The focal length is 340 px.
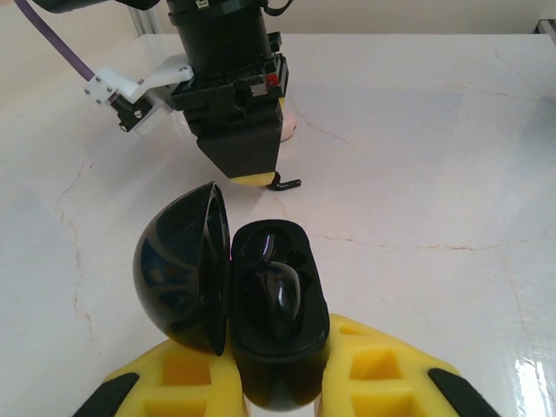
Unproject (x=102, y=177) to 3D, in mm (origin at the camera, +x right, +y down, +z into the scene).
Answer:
(-179, -31, 345)

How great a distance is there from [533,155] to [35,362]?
41.1 centimetres

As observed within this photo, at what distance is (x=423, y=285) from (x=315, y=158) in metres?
0.16

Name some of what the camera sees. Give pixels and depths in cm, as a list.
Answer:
- black charging case (274,326): 7.0 cm
- lid (178,269): 7.0 cm

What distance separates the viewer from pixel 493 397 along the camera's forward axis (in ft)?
0.56

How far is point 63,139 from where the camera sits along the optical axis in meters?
0.41

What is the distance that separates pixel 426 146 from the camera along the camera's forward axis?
324 millimetres

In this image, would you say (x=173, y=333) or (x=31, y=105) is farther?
(x=31, y=105)

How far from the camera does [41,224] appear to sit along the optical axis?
0.994 feet

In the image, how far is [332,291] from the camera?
0.22 meters

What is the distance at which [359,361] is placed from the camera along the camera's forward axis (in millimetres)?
70

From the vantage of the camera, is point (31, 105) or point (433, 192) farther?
point (31, 105)

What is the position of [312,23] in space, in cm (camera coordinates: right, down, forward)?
(6.3, -34.3, 63.2)

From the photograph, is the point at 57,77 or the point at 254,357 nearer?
the point at 254,357

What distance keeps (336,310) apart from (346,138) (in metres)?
0.19

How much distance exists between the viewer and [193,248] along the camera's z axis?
0.07m

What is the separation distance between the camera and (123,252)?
268mm

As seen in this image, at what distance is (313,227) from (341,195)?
43 mm
